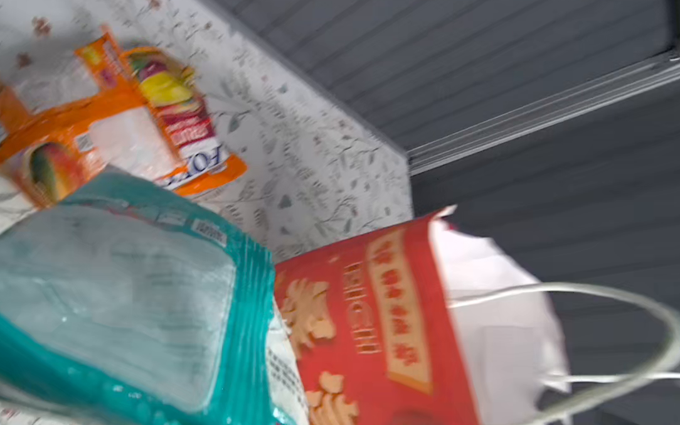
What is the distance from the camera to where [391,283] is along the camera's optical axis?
28.2 centimetres

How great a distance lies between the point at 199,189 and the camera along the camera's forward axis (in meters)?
0.420

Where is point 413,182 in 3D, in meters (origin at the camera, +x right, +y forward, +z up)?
(0.156, 1.024, 0.061)

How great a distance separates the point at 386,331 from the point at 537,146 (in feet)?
2.354

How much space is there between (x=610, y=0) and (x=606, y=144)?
0.235 m

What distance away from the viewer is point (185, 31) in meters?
0.487

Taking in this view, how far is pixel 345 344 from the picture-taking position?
300 mm

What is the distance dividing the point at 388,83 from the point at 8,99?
0.624m

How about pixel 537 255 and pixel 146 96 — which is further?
pixel 537 255

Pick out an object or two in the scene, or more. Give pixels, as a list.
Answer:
- teal snack packet (73, 316)

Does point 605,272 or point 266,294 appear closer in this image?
point 266,294

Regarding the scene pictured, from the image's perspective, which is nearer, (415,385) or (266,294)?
(266,294)

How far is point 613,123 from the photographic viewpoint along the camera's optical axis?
832 millimetres

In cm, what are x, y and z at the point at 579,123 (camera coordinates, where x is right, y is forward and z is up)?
(40.8, 86.2, 14.4)

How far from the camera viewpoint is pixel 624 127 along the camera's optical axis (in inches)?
32.35

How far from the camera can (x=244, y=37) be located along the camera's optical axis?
58.0 cm

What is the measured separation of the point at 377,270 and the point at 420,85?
1.891ft

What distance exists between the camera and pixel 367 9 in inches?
24.99
